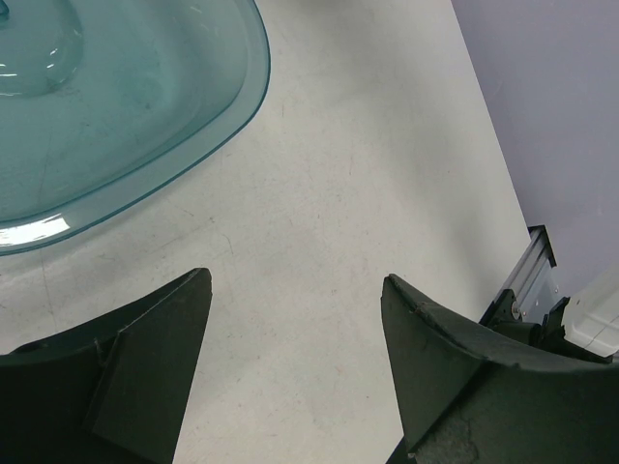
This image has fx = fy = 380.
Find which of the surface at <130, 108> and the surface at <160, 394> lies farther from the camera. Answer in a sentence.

It would be the surface at <130, 108>.

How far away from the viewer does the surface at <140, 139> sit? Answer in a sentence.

Its depth is about 28.0 cm.

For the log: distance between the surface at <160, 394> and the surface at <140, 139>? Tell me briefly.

22.9 cm or so.

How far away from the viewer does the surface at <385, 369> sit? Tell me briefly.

42.1 cm from the camera.

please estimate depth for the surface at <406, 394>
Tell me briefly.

11.0 cm or so.

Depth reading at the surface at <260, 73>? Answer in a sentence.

It's about 25.6 cm away.

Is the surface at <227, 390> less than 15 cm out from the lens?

No

